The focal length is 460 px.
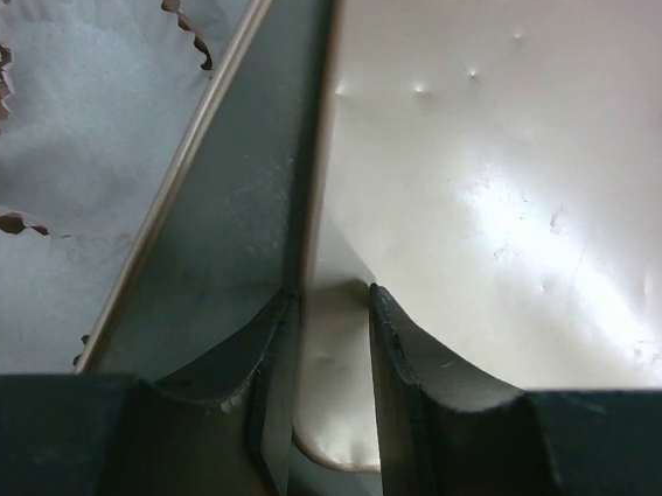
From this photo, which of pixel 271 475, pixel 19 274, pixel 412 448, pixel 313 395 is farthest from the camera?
pixel 313 395

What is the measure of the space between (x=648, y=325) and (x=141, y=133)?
0.202m

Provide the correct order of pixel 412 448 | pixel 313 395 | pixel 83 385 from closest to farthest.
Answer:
pixel 83 385
pixel 412 448
pixel 313 395

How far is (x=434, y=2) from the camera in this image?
0.490ft

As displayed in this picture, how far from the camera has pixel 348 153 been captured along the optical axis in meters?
0.146

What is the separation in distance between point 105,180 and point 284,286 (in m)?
0.061

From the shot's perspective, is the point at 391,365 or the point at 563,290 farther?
the point at 563,290

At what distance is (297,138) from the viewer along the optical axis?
14.4 centimetres

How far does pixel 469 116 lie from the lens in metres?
0.155

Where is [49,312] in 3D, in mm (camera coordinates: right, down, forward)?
(-82, 19, 133)

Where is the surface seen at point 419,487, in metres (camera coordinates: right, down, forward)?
(0.012, 0.033, 0.063)

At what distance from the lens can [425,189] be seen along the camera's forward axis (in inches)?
6.03

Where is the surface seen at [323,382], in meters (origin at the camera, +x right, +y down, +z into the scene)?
(-0.002, 0.045, 0.153)

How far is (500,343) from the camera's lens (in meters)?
0.167

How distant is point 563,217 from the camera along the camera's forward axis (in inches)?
6.68

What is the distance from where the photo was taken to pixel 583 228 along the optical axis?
173mm

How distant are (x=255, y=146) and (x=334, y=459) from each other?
107 millimetres

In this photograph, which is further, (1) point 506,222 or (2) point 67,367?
(1) point 506,222

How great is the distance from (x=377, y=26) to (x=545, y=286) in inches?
4.35

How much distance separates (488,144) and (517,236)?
0.035 meters

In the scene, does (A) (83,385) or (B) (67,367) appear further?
(B) (67,367)

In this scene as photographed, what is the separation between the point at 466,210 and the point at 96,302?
123 mm

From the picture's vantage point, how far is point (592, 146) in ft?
0.561
